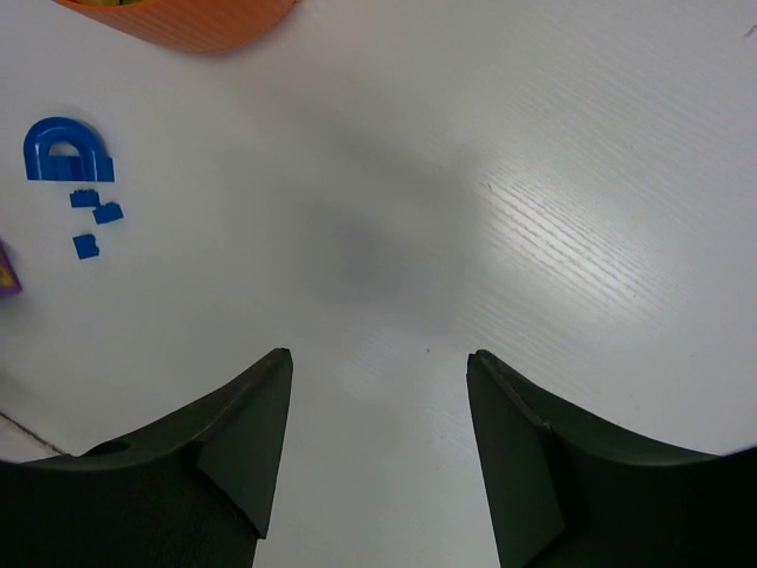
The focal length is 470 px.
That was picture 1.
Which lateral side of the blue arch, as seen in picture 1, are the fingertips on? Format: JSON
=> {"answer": "right"}
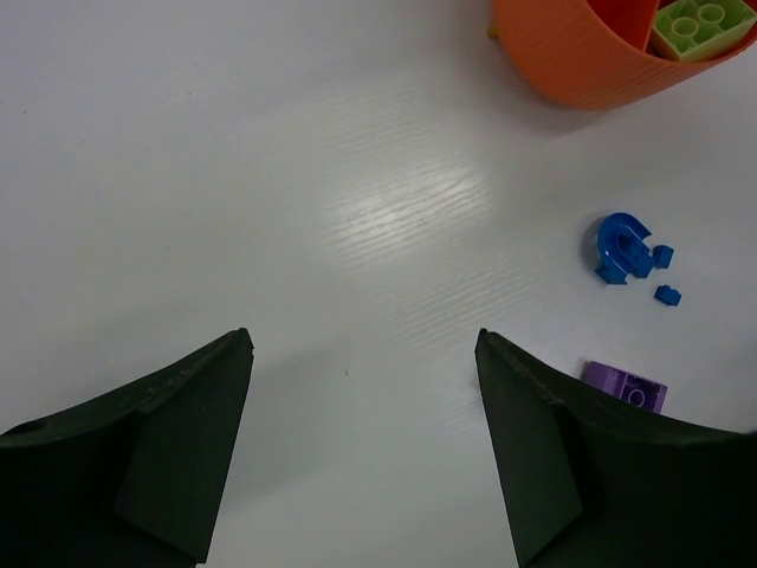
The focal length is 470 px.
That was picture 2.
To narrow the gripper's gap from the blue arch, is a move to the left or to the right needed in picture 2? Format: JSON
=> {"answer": "right"}
